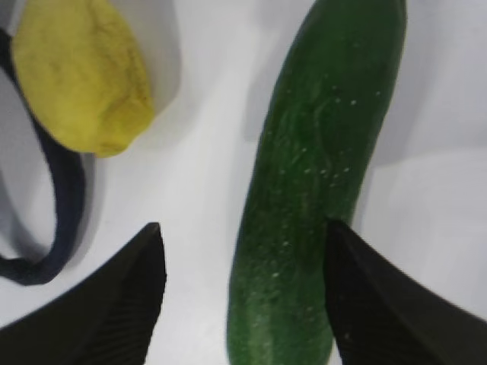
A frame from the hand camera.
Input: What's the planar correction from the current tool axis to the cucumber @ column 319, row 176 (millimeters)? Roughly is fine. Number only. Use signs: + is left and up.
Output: (-25, 22)
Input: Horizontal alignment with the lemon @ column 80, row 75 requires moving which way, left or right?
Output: left
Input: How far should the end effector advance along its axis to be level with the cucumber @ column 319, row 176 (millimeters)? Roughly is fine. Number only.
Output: 7
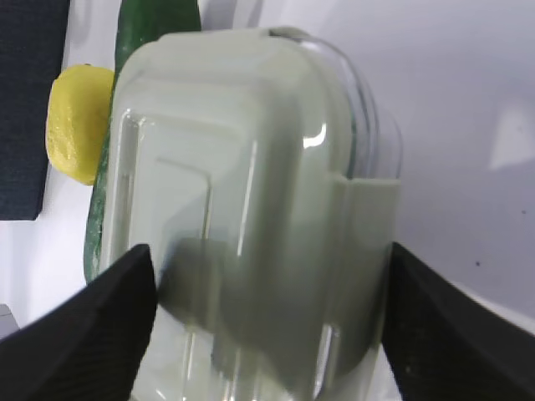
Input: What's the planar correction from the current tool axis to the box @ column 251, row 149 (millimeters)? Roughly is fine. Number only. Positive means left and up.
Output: (3, 43)
